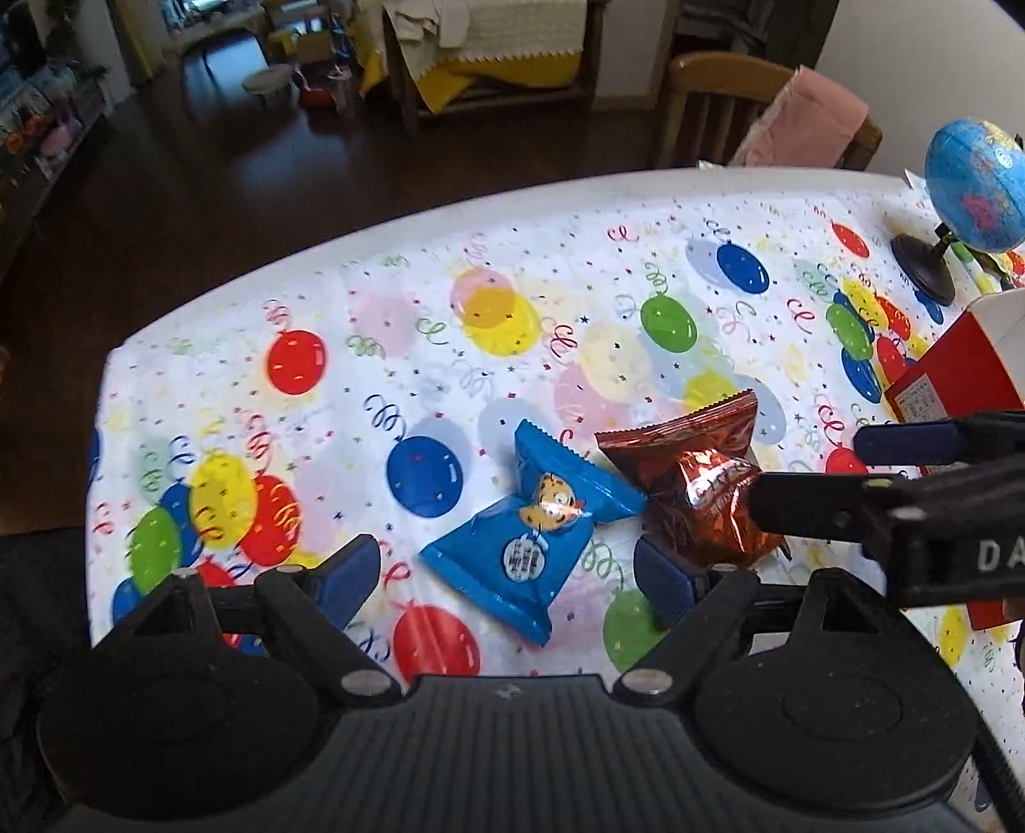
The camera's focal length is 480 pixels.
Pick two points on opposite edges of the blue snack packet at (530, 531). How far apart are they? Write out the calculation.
Real span ≈ 8.1 cm
Endpoints: (478, 604), (583, 459)
Apparent span = √((583 − 478)² + (604 − 459)²) = 179 px
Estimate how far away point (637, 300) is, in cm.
29.9
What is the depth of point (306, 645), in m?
0.068
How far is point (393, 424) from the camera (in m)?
0.254
